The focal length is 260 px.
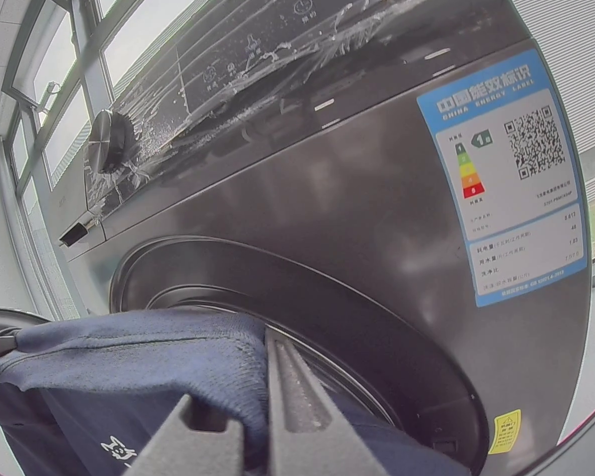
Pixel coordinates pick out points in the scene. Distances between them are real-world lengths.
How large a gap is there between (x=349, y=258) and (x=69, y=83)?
227.9 centimetres

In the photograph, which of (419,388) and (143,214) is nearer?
(419,388)

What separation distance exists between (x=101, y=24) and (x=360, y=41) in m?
1.901

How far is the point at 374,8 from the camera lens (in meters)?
0.087

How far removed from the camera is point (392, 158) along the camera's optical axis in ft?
0.388

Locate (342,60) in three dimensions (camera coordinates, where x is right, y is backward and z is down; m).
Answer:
(0.025, -0.107, -0.083)

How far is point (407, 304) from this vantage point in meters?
0.141

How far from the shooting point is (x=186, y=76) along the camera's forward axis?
5.42 inches

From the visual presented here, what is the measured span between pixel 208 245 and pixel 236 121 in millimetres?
93

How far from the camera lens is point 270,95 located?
12.2 centimetres

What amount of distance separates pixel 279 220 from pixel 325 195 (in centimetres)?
3.2

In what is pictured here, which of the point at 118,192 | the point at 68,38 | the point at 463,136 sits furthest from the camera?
the point at 68,38

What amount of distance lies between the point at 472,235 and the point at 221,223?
145 millimetres

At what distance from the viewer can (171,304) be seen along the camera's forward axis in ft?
0.783

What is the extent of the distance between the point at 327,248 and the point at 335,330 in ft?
0.203

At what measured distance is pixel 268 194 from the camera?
148 millimetres

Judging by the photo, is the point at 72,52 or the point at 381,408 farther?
the point at 72,52

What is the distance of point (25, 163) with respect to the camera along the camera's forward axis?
5.990ft

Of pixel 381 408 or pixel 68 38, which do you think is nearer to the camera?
pixel 381 408

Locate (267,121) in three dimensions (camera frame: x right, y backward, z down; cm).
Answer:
(-1.5, -13.1, -6.3)

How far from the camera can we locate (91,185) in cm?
21.6

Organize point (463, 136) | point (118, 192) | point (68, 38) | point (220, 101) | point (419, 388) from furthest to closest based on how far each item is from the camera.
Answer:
point (68, 38) > point (118, 192) > point (419, 388) > point (220, 101) > point (463, 136)

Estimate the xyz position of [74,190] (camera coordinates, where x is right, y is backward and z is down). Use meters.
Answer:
(-0.270, -0.242, -0.049)
